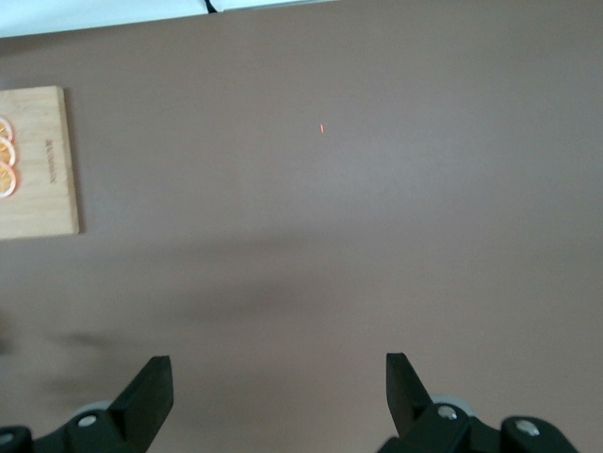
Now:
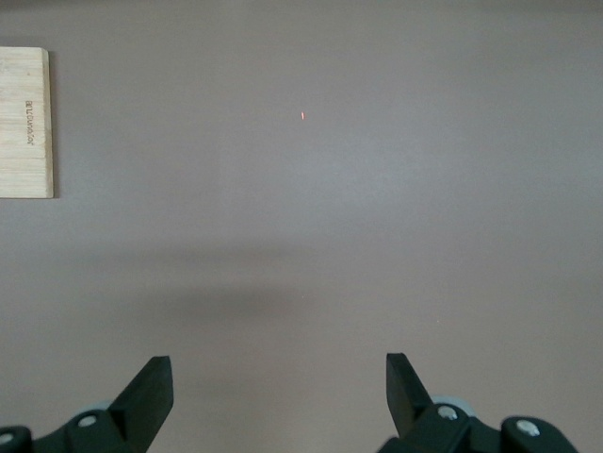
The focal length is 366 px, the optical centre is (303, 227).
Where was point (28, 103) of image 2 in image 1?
[48, 142]
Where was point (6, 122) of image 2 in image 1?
[28, 163]
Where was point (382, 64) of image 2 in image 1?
[401, 66]
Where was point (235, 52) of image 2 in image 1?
[246, 69]
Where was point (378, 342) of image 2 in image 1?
[419, 357]
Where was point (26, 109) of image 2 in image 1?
[47, 148]
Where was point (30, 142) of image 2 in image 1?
[53, 181]
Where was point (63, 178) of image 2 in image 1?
[87, 213]
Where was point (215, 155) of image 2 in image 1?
[235, 177]
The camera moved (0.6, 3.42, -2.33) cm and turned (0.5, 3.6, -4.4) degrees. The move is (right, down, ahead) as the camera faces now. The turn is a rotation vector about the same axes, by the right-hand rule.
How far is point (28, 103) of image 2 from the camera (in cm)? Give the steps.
Same point in image 1: (48, 142)
Lens distortion: small
Corrected for the turn = (48, 142) rotated by (-0.5, -3.6, 4.4) degrees = (21, 120)
Parallax in y = 120 - 103 = 17 px
Pixels from centre = 120 - 227 = -107 px
Depth = (focal length × move down - pixels from centre × move ahead) / parallax = (366 × 3.42 - (-107) × (-2.33)) / 17 = (1251.72 - 249.31) / 17 = 1002.41 / 17 = 59.0 cm
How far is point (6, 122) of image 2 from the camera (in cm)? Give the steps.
Same point in image 1: (28, 163)
Lens distortion: small
Corrected for the turn = (28, 163) rotated by (-0.5, -3.6, 4.4) degrees = (-3, 140)
Parallax in y = 140 - 122 = 18 px
Pixels from centre = 140 - 227 = -87 px
Depth = (focal length × move down - pixels from centre × move ahead) / parallax = (366 × 3.42 - (-87) × (-2.33)) / 18 = (1251.72 - 202.71) / 18 = 1049.01 / 18 = 58.3 cm
